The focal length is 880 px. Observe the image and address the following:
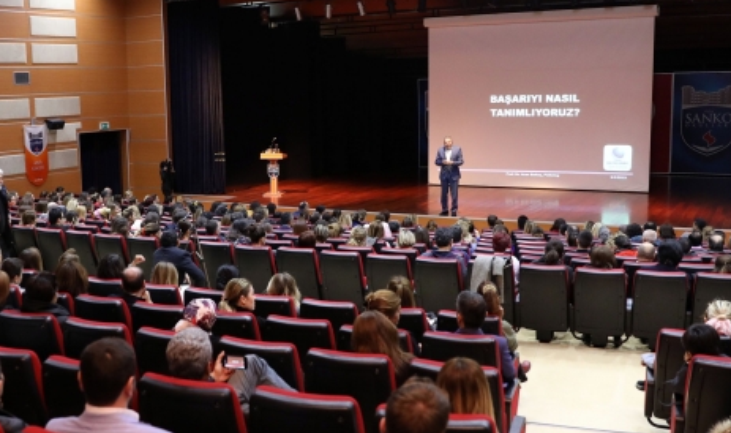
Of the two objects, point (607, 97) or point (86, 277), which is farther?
point (607, 97)

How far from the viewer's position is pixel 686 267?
762 cm

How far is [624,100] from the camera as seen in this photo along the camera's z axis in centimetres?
1726

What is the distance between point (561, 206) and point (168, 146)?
826cm

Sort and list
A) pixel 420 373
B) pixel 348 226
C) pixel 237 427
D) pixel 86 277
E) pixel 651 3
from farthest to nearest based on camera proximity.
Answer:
pixel 651 3, pixel 348 226, pixel 86 277, pixel 420 373, pixel 237 427

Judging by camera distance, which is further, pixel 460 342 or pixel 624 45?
pixel 624 45

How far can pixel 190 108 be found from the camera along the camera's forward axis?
18.5 meters

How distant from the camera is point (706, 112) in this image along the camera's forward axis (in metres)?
21.4

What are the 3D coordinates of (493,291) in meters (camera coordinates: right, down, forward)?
(0.76, 0.45, 5.38)

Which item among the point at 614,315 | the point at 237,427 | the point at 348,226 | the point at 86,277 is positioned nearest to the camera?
the point at 237,427

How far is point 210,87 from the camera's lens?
60.3 ft

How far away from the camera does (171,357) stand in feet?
11.0

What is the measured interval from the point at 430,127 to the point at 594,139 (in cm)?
330

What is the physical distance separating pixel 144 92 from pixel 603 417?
1519 cm

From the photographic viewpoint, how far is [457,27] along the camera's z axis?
18.3 m

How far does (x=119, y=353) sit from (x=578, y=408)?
369 cm

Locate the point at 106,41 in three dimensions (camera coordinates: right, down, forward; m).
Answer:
(-5.43, -3.66, 18.20)

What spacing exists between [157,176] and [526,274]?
42.2 feet

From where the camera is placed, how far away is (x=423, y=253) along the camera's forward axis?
835 centimetres

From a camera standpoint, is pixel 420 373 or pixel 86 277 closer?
pixel 420 373

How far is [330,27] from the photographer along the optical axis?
2180cm

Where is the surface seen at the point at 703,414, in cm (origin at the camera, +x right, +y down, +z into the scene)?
(156, 93, 425)

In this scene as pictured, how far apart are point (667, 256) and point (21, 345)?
5255mm
